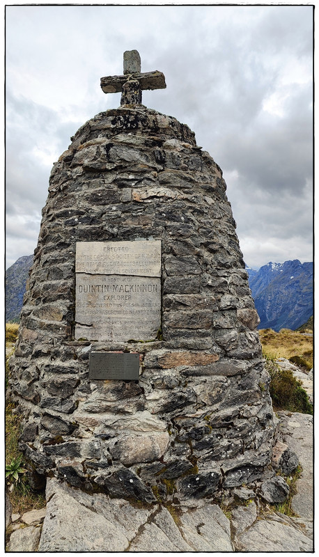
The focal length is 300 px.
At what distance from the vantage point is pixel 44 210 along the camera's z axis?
495 centimetres

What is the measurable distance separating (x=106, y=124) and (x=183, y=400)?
4069 mm

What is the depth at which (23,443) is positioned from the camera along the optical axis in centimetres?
394

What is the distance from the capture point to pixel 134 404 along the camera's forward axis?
12.3 ft

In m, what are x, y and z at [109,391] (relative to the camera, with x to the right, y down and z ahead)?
(-0.63, 1.43, 3.77)

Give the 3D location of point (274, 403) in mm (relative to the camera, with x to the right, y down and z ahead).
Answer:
(2591, 2810, 6703)

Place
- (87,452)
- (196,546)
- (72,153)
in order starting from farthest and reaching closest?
(72,153)
(87,452)
(196,546)

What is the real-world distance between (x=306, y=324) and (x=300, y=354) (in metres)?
22.1

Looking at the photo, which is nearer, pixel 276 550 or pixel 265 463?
pixel 276 550

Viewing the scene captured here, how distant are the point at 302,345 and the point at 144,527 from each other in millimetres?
19187

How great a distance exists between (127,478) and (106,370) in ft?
4.11

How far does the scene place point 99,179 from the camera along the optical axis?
14.1 feet

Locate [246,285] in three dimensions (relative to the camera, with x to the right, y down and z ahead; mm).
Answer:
(1387, 117, 4770)

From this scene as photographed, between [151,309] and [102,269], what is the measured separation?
2.80ft

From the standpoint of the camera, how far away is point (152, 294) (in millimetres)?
3957

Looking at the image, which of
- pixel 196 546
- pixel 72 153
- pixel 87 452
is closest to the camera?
pixel 196 546

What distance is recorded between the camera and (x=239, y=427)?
3893 mm

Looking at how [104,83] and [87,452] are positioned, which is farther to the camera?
[104,83]

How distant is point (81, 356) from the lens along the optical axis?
153 inches

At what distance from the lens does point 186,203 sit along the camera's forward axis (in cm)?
425

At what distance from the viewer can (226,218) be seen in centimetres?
484

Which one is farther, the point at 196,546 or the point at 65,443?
the point at 65,443

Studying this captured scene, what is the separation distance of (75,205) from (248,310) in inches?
118
